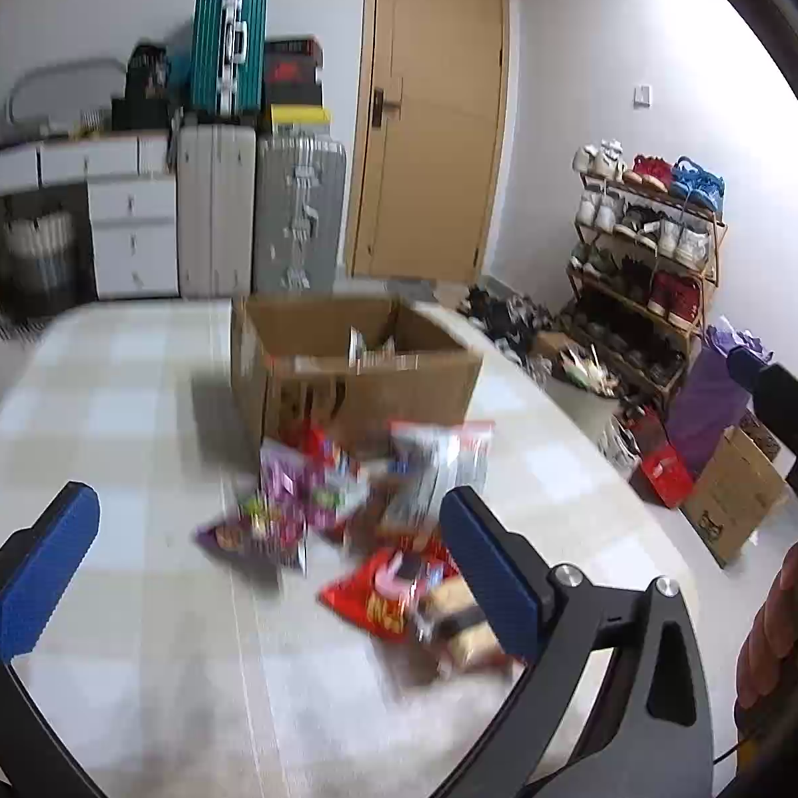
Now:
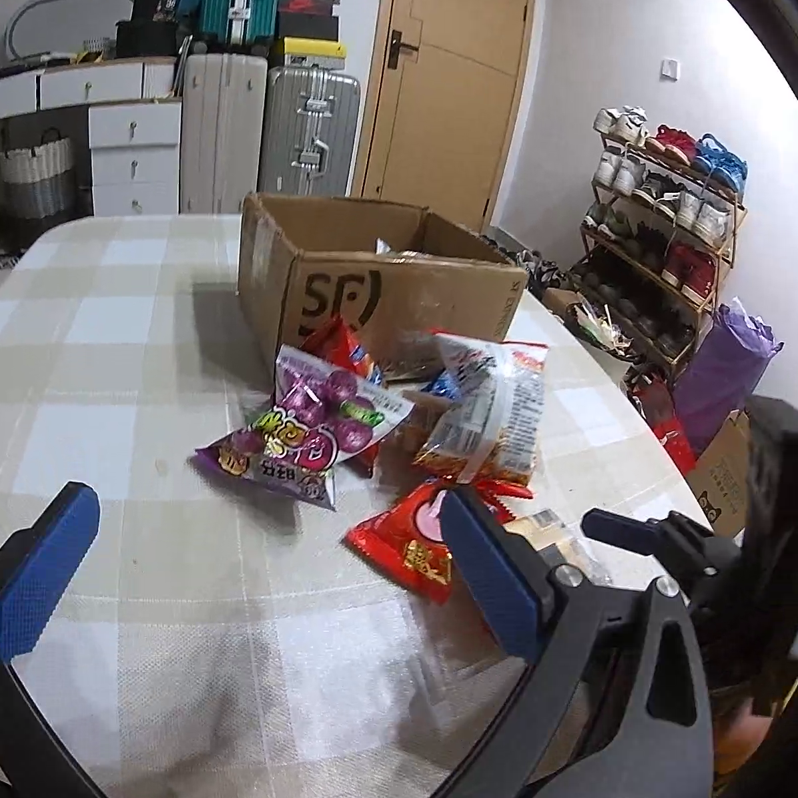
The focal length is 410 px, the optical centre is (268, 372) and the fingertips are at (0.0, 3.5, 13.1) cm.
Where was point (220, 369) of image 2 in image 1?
[217, 456]
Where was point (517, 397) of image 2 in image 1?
[457, 472]
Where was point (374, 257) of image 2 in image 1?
[340, 366]
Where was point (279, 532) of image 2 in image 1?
[266, 593]
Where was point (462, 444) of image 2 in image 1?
[411, 519]
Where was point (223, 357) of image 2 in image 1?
[219, 445]
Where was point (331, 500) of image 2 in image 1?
[303, 569]
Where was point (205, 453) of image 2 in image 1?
[205, 531]
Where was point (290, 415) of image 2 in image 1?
[271, 501]
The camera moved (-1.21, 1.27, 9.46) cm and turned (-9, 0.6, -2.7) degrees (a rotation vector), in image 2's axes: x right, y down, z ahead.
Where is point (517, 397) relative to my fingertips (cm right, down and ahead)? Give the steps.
In image 1: (457, 472)
Lens distortion: too large to triangulate
Estimated depth ~ 21.8 cm
Right of the camera ~ 15.3 cm
Down from the camera ~ 1.6 cm
Offset = (right, down, depth) - fingertips = (15.3, 1.6, 21.8) - (0.0, 3.5, 13.1) = (15.3, -1.9, 8.7) cm
Between the fingers? no
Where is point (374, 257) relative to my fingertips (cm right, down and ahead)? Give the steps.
In image 1: (340, 366)
Lens distortion: too large to triangulate
Estimated depth ~ 27.1 cm
Right of the camera ~ 7.4 cm
Down from the camera ~ -8.0 cm
Offset = (right, down, depth) - fingertips = (7.4, -8.0, 27.1) - (0.0, 3.5, 13.1) = (7.4, -11.5, 14.0) cm
Between the fingers? no
